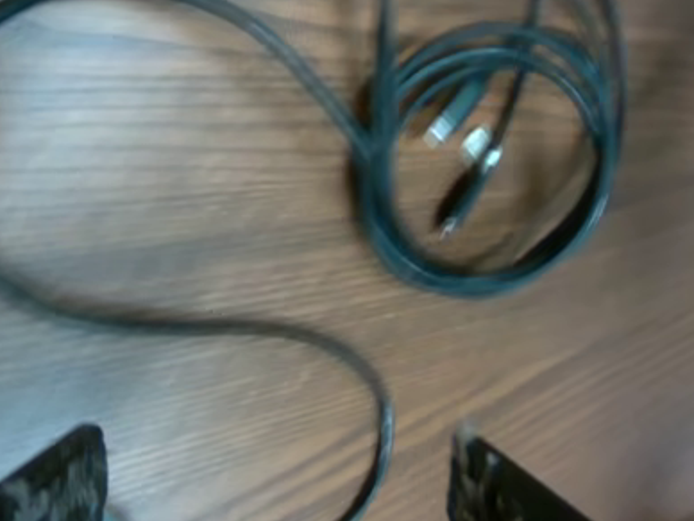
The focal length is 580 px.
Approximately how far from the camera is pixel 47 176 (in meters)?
0.152

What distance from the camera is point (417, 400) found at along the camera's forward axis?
0.865 feet

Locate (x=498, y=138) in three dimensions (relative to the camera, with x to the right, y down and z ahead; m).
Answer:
(0.063, -0.051, 0.250)

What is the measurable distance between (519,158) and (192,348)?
163 mm

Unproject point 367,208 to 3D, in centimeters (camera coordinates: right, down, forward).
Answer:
(0.7, -1.9, 21.7)

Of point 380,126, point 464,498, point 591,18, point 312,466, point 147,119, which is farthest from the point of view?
point 591,18

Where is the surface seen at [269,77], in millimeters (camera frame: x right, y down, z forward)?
(-25, -58, 184)

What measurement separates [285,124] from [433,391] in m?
0.142

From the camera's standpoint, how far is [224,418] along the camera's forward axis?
0.675 feet

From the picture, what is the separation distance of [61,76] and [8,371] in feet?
0.279

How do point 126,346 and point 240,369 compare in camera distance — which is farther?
point 240,369

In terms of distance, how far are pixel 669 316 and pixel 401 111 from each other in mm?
256

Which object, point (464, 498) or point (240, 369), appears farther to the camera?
point (240, 369)

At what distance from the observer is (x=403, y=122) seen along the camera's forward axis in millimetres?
219

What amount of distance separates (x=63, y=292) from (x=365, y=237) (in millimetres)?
110

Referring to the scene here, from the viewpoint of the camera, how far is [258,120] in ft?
0.607

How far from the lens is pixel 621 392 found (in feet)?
1.209

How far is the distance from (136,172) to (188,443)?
96 mm

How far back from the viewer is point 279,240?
0.659 feet

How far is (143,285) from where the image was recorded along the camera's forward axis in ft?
0.577

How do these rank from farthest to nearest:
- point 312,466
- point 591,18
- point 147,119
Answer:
1. point 591,18
2. point 312,466
3. point 147,119

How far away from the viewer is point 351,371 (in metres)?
0.236

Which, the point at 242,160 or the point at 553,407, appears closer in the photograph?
the point at 242,160
